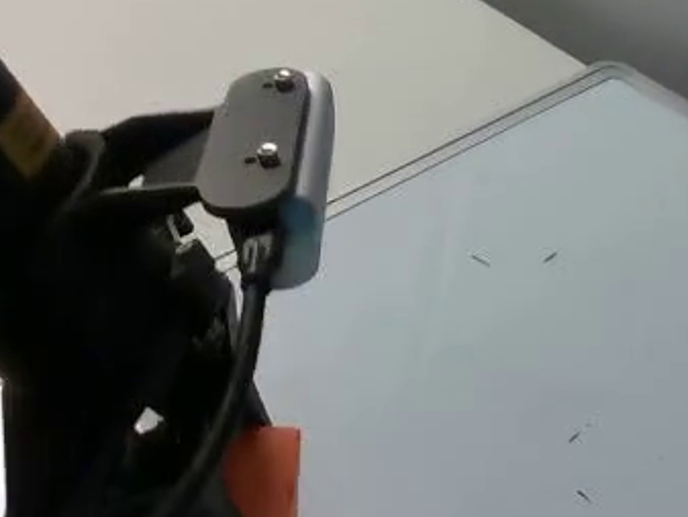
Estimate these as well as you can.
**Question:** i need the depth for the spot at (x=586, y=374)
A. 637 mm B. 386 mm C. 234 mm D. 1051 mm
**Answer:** A. 637 mm

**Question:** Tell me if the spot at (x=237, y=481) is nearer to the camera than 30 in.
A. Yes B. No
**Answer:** A. Yes

